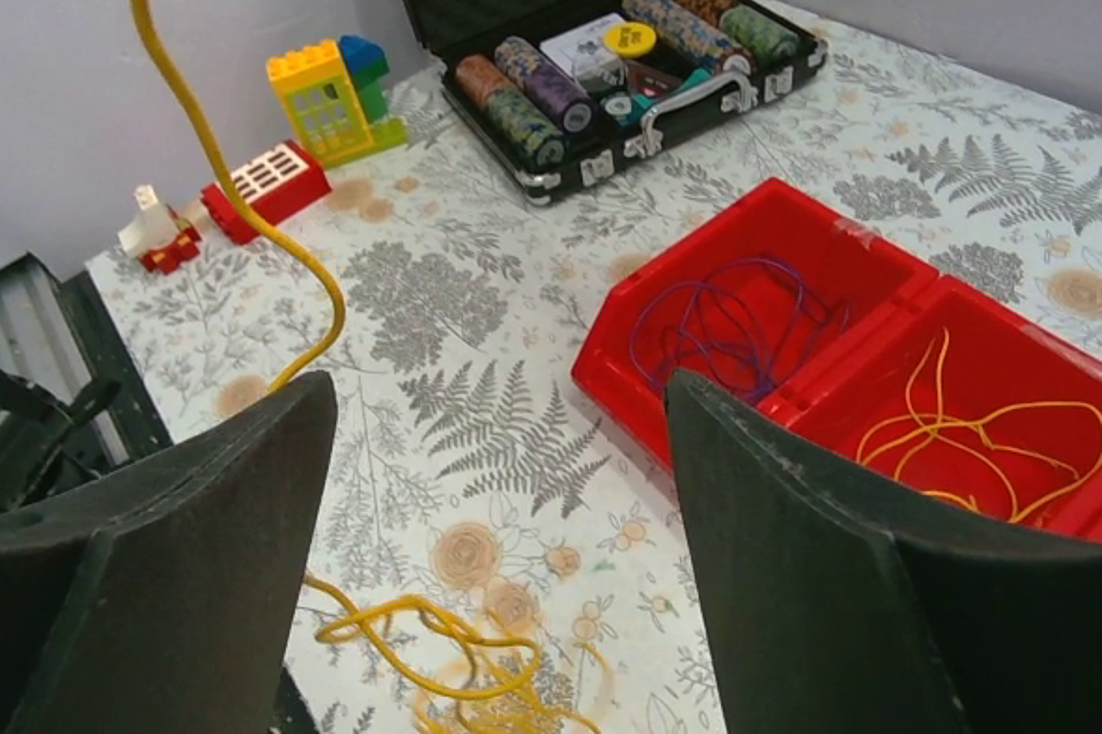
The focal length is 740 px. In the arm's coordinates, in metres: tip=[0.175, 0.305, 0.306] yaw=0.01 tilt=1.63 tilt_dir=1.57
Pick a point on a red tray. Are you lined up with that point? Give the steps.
Red tray: pixel (850, 268)
Spot straight below the gripper: (612, 731)
Offset right in the picture ~ 0.171 m
Offset up in the picture ~ 0.226 m
Picture right, in the arm's axes = (cos(yaw), sin(yaw)) = (cos(0.01), sin(0.01)) = (1.000, 0.010)
Picture up, in the arm's axes = (-sin(yaw), cos(yaw)) = (-0.010, 1.000)
Move = offset right * picture right + offset up * picture up = 0.171 * (1.000, 0.010) + 0.226 * (-0.010, 1.000) = (0.169, 0.228) m
Target = tip + move = (0.175, 0.305) + (0.169, 0.228) = (0.344, 0.533) m
Length of the move = sqrt(0.169**2 + 0.228**2) = 0.284 m
Lined up (within 0.02 m)? 0.284 >= 0.02, so no
